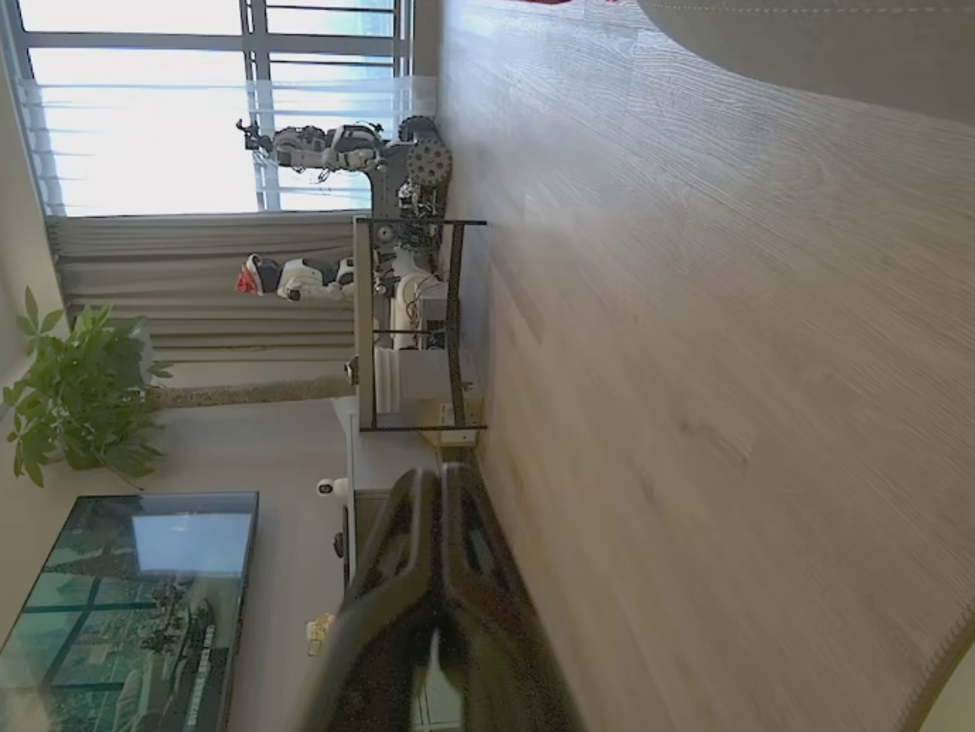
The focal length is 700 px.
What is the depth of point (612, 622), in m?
1.42
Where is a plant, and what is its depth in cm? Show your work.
Pixel: (85, 401)
Endpoints: (11, 385), (154, 397)
Apparent size = sqrt((154 - 11)^2 + (397 - 385)^2) = 144 px
True size: about 76.6 cm
Distance from the camera = focal length * true size / apparent size = 700 * 76.6 / 144 = 372.4 cm
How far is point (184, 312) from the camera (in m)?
4.08
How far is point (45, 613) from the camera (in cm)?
273.3
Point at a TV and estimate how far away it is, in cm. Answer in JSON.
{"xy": [104, 698], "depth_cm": 241.9}
